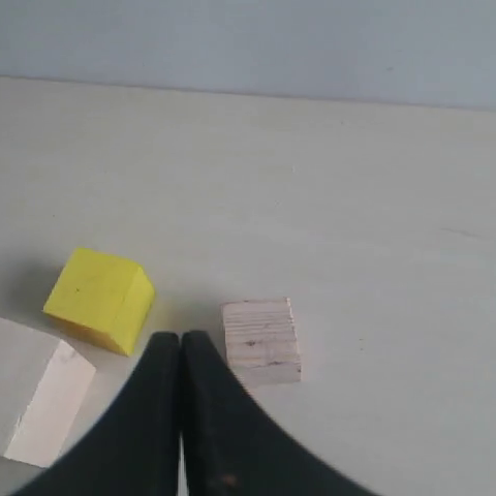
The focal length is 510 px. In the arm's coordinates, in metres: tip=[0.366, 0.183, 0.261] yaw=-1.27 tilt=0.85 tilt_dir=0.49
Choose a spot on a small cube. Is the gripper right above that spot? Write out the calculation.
Small cube: pixel (259, 330)
Where the gripper would land: (250, 451)
Gap right in the image ≈ 0.015 m
Gap up in the image ≈ 0.075 m
Image right, in the arm's axes = (cos(yaw), sin(yaw)) = (cos(-1.27), sin(-1.27)) = (0.296, -0.955)
Image up, in the arm's axes = (-sin(yaw), cos(yaw)) = (0.955, 0.296)
Move = gap right · image right + gap up · image up = 0.015 · (0.296, -0.955) + 0.075 · (0.955, 0.296) = (0.076, 0.008) m
Goal = tip + move = (0.366, 0.183) + (0.076, 0.008) = (0.442, 0.191) m
Distance to move = √(0.076² + 0.008²) = 0.076 m
Lined up (within 0.02 m)? 0.076 ≥ 0.02, so no
